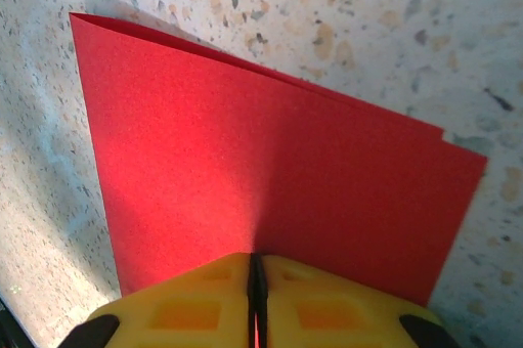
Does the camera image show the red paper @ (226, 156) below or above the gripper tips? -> Above
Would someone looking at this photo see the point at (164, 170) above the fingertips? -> Yes
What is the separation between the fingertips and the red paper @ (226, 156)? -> About 1.2 in
